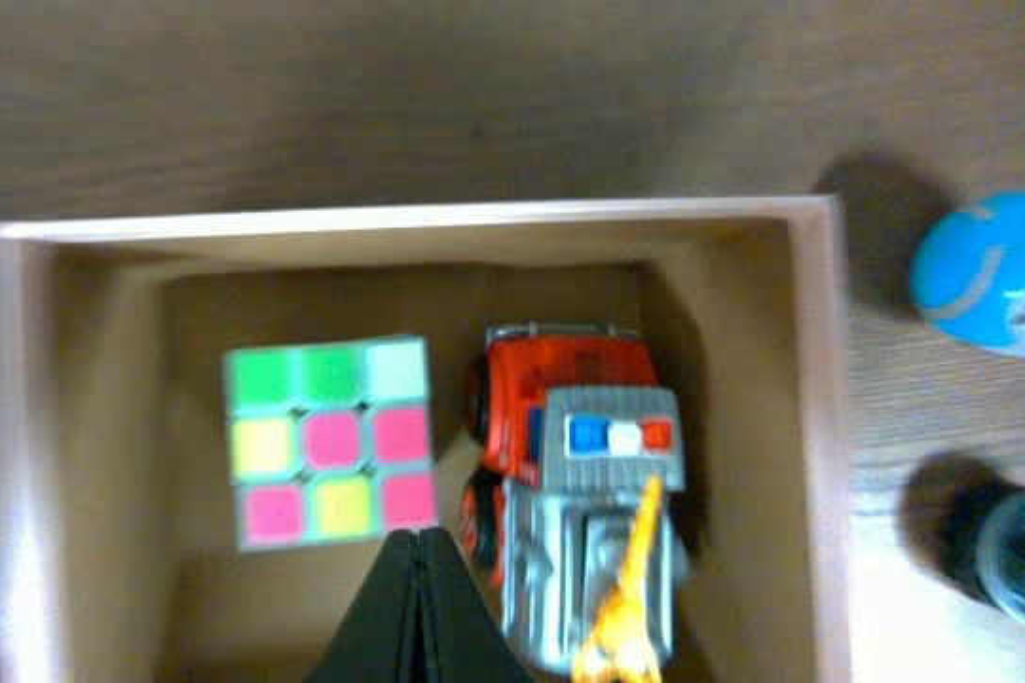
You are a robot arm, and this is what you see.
Q: Planning a pinch grasp on the multicoloured puzzle cube: how wide is it? Reply in plain English.
A: Probably around 5.7 cm.
Q: Farther one, the blue ball or the multicoloured puzzle cube? Reply in plain English.
A: Farther: the blue ball
